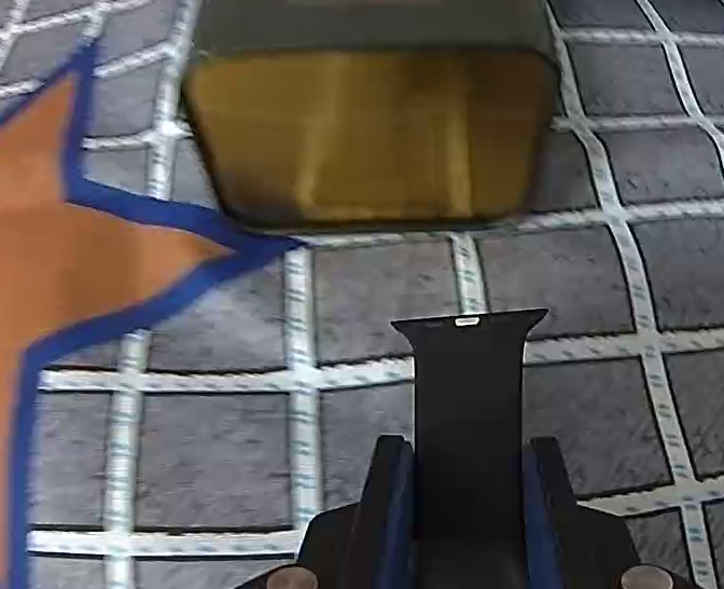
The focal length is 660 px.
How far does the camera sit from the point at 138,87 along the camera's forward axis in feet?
0.67

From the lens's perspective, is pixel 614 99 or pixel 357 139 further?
pixel 614 99

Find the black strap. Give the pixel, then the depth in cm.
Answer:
(471, 403), 12.3 cm

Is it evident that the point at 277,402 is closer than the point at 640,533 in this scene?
No

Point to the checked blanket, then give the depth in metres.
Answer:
(153, 382), 0.155 metres

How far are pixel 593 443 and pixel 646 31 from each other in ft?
0.51

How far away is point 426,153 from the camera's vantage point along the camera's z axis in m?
0.15

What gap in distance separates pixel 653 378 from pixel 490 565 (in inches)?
2.80

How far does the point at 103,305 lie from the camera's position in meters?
0.17

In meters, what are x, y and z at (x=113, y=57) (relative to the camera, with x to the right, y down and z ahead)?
(-0.091, -0.082, 0.214)

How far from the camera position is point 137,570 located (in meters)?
0.13

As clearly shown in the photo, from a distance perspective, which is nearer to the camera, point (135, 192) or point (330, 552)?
point (330, 552)

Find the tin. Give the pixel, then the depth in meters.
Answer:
(369,80), 0.128 meters

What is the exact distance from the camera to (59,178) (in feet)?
0.62

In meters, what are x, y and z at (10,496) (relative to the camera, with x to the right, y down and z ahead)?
(-0.088, 0.048, 0.141)

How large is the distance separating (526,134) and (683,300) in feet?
0.21

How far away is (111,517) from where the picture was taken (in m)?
0.14

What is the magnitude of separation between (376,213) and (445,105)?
4.2cm

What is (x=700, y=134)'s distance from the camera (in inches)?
7.31

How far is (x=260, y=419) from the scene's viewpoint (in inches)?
5.87
